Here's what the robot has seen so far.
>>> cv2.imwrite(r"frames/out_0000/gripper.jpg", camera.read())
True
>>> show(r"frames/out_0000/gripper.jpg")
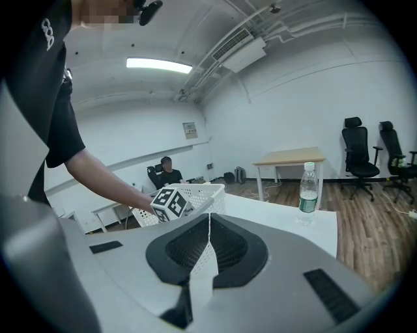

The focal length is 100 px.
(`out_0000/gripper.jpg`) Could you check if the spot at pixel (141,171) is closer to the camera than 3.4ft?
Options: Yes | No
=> No
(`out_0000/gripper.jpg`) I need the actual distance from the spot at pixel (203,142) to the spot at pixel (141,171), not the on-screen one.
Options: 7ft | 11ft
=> 7ft
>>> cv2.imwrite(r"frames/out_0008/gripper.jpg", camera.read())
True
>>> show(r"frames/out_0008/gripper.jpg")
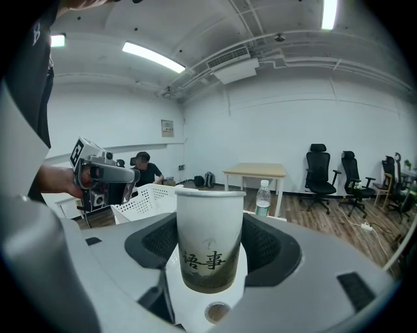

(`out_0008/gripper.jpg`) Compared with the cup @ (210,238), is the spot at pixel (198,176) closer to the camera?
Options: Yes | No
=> No
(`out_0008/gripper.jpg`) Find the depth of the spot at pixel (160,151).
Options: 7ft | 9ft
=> 9ft
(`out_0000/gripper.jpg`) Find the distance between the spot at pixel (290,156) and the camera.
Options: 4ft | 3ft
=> 4ft
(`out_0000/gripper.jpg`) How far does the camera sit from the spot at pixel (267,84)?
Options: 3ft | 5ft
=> 5ft
